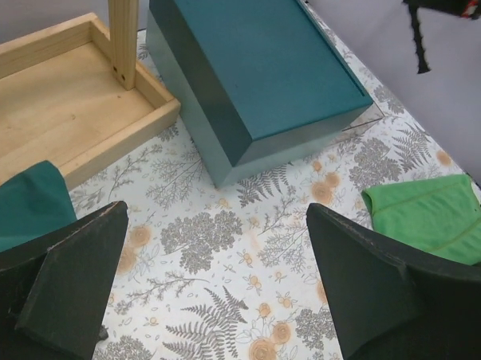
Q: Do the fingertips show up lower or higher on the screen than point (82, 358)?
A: higher
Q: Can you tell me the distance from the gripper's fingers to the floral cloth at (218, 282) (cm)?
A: 33.9cm
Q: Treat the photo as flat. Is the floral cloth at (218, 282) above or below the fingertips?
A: below
